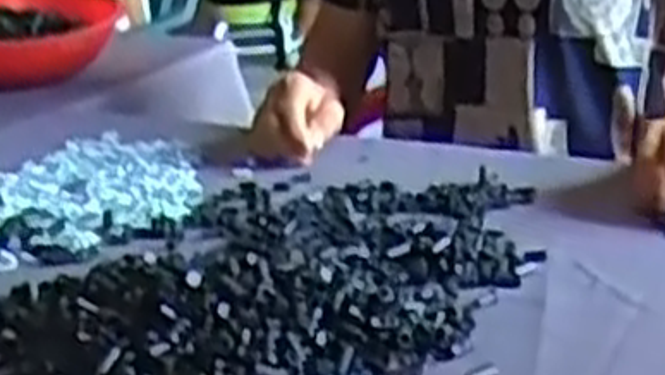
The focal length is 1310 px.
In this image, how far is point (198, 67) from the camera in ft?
5.019

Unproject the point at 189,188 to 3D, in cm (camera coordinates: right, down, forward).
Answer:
(-11.2, 0.0, 104.2)

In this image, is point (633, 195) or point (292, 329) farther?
point (633, 195)

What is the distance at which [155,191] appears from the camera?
1034mm

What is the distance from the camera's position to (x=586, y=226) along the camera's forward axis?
0.925 meters

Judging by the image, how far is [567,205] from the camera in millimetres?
974

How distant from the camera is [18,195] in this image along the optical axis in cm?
104.9

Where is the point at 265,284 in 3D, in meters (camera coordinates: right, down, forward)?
(-0.038, 0.055, 0.752)

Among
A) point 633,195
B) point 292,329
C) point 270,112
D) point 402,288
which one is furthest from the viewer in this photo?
point 270,112

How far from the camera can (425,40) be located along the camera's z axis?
1.193 metres

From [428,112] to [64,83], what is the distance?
39.8 centimetres

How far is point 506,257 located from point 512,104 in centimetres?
32.4

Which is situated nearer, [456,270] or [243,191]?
[456,270]

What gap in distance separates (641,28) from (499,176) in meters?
0.227

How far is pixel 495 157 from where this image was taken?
1076mm

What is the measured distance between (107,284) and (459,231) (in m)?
0.259

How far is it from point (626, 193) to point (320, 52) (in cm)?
47.1

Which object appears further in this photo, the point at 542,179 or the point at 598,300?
the point at 542,179

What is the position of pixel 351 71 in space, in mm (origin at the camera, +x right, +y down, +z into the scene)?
(19, -117, 1321)

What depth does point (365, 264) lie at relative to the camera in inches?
33.83

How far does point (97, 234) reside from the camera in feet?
3.169

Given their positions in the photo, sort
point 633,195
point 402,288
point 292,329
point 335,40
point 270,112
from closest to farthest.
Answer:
point 292,329 → point 402,288 → point 633,195 → point 270,112 → point 335,40

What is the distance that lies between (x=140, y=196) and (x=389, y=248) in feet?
0.787
